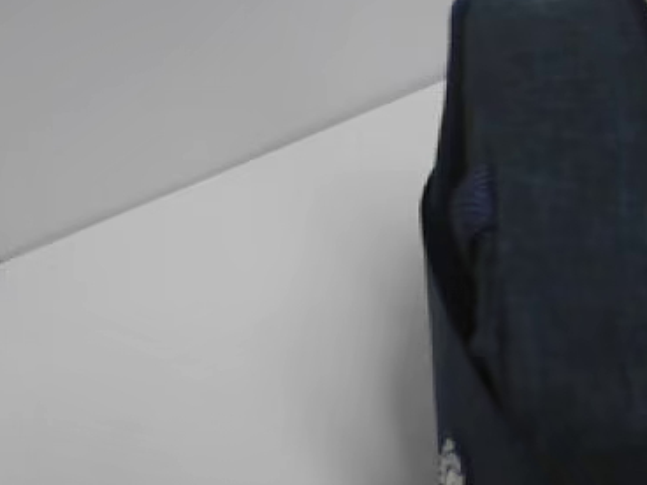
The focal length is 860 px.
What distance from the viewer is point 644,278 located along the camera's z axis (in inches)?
7.03

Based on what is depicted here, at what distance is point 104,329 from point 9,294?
0.221 feet

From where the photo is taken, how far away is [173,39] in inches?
19.08

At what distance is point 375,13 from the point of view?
1.746 ft

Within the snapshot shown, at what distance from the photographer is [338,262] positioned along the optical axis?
1.409 feet

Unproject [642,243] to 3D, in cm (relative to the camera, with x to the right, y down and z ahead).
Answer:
(6.9, 0.0, 18.2)

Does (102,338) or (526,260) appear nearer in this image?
(526,260)

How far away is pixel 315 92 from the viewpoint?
1.770 feet

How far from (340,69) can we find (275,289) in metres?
0.18

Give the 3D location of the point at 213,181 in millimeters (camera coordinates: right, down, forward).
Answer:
(-62, -35, 499)

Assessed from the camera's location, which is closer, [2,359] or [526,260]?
[526,260]

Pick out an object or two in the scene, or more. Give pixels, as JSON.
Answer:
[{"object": "bag", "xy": [584, 378]}]

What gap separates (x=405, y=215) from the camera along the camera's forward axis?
0.44 m

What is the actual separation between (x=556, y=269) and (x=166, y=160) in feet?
1.21

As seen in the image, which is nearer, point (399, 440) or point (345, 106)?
point (399, 440)

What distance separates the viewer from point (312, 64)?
530 millimetres

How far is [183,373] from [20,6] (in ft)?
0.66

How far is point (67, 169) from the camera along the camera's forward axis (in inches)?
19.45
